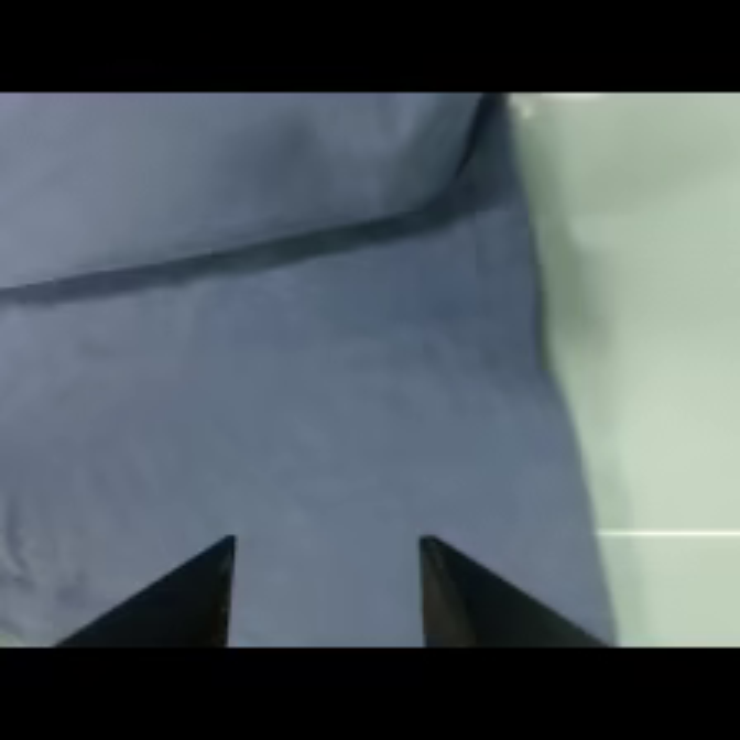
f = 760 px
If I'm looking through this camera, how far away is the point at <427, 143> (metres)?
Approx. 0.205 m.
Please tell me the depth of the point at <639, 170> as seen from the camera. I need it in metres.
Approx. 0.180 m.
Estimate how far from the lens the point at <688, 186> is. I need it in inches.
Approx. 6.9 in.
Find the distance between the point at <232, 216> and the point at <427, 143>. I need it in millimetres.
Approx. 76 mm.
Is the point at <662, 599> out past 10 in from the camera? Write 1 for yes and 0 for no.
0
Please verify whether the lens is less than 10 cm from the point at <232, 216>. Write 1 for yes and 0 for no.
0
